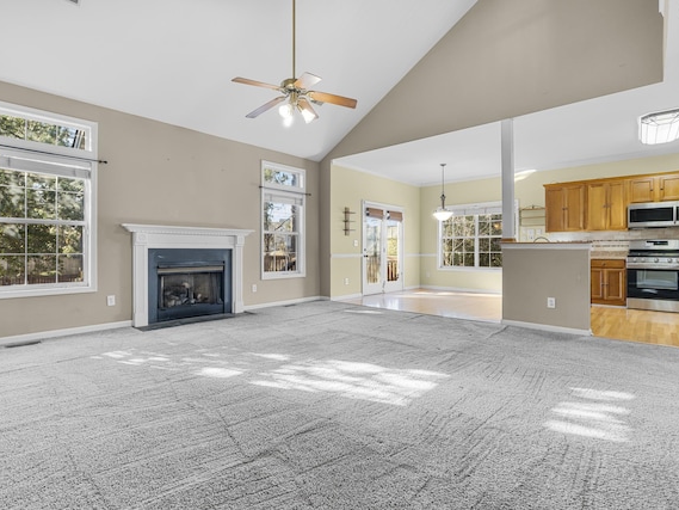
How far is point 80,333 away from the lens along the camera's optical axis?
4.38m

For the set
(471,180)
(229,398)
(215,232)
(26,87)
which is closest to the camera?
(229,398)

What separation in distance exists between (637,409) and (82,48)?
5.81 m

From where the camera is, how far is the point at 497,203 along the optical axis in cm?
853

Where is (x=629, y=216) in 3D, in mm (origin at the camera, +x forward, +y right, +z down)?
(6476, 5017, -662)

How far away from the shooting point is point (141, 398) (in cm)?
249

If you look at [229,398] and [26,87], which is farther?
[26,87]

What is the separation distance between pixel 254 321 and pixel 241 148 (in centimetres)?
288

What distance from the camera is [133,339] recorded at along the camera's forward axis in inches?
163

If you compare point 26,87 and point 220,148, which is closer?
point 26,87

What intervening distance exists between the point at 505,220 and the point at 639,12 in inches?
100

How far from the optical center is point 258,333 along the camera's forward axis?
4.46 m

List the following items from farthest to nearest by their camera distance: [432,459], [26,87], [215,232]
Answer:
1. [215,232]
2. [26,87]
3. [432,459]

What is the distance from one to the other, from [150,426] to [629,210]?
25.3ft

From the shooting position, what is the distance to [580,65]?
4410 millimetres

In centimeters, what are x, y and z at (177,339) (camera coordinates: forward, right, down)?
(415, -185, 96)

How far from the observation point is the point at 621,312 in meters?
6.07

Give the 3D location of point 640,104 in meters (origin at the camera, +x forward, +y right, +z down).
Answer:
(4.57, 3.67, -1.84)

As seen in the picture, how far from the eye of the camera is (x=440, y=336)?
4.33 metres

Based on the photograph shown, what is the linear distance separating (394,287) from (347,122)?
4.13m

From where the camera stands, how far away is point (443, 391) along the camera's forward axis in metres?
2.65

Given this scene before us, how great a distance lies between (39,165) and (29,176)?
167 millimetres
